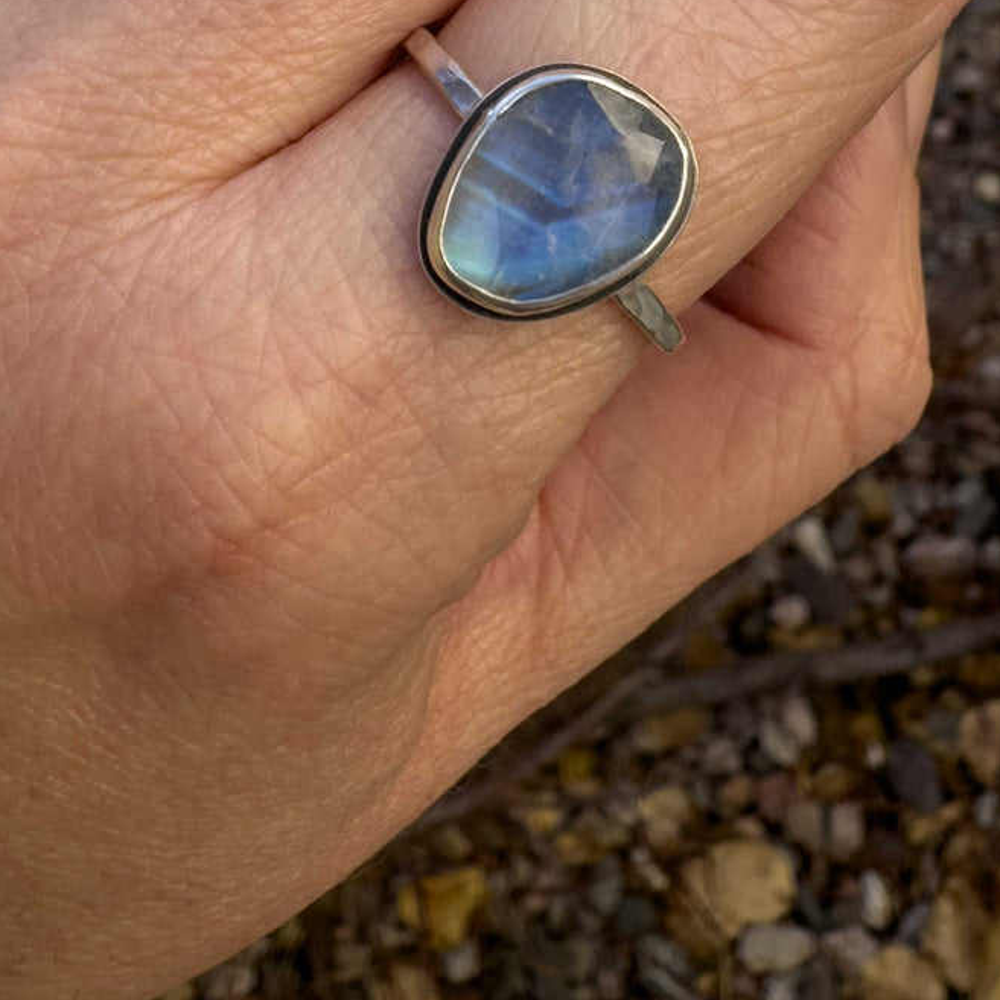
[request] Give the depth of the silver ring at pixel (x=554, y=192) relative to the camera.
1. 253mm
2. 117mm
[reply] 2
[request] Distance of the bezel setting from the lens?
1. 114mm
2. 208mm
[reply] 1
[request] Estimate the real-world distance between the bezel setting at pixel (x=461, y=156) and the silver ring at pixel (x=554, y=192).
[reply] 5mm.
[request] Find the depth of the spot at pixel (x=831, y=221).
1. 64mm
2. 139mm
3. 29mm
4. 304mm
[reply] 2
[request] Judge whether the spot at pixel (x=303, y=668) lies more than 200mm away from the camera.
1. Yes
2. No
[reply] 2
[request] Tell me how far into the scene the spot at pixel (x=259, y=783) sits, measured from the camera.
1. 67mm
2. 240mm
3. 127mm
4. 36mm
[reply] 3
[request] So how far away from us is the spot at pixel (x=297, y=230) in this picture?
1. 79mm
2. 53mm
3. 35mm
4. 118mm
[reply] 4
